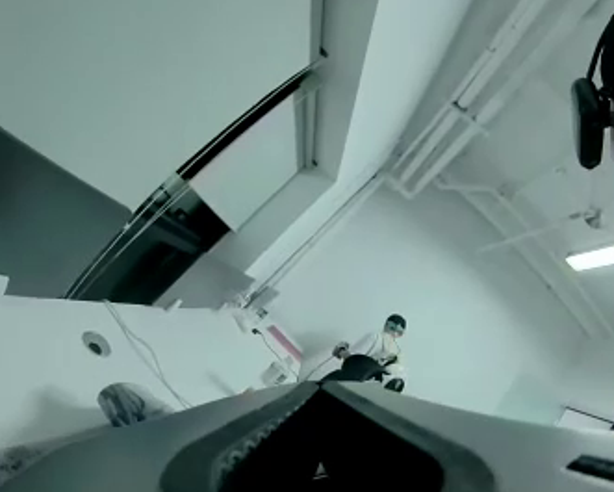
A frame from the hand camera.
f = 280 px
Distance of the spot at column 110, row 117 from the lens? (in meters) 0.48 m
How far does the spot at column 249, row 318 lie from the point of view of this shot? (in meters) 1.91 m
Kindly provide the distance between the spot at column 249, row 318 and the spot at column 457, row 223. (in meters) 2.56 m
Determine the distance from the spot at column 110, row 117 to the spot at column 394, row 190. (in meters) 3.01 m
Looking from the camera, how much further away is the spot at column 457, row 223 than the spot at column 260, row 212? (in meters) 1.41 m
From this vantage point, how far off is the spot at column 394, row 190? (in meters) 3.11 m
